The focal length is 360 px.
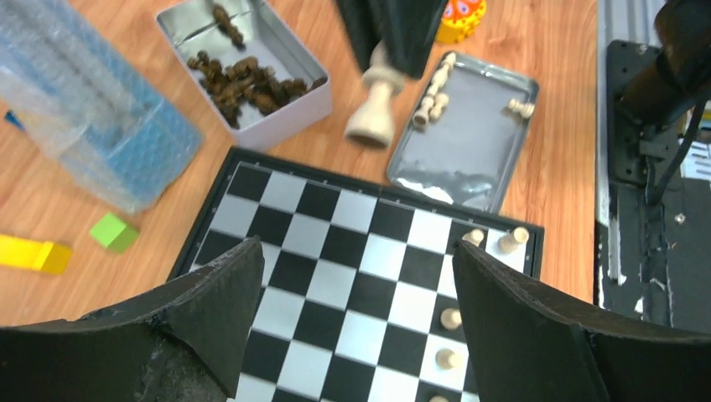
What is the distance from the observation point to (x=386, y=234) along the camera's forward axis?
334mm

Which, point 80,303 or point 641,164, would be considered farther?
point 641,164

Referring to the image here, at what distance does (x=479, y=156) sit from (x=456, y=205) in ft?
0.258

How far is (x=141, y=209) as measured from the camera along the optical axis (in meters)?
0.355

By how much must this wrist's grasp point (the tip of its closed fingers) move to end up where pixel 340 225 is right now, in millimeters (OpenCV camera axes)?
(-18, 2, 187)

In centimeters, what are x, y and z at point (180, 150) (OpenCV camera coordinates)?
(-18.1, -5.4, 35.9)

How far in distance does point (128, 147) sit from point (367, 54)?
272mm

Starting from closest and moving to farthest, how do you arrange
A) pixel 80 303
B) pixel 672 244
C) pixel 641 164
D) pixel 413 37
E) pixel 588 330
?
pixel 588 330, pixel 413 37, pixel 80 303, pixel 672 244, pixel 641 164

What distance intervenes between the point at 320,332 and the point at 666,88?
16.08 inches

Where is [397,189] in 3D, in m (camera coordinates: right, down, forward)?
(0.035, -0.014, 0.352)

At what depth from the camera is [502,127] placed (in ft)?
1.332

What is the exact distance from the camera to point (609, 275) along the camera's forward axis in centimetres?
34.6

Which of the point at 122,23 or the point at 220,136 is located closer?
the point at 220,136

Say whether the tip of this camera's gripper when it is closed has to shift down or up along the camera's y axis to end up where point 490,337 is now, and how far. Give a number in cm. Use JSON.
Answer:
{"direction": "down", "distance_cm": 2.1}

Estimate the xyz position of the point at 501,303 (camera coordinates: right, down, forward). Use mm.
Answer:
(38, 27, 98)

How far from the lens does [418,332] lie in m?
0.303

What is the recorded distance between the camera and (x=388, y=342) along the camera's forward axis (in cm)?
30.0

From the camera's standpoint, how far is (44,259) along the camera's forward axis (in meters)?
0.317

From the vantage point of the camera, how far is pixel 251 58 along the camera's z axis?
1.367ft

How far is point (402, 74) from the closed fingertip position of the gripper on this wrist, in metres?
0.069

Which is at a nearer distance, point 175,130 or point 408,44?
point 408,44

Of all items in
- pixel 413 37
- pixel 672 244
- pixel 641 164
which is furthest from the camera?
pixel 641 164

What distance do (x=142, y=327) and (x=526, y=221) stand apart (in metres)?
0.364

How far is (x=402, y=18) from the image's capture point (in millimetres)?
114

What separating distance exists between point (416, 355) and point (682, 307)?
25.6 centimetres

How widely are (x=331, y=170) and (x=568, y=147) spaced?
26.3cm

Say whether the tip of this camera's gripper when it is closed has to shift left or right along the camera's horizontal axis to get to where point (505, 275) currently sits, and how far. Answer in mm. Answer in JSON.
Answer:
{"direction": "right", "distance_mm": 42}
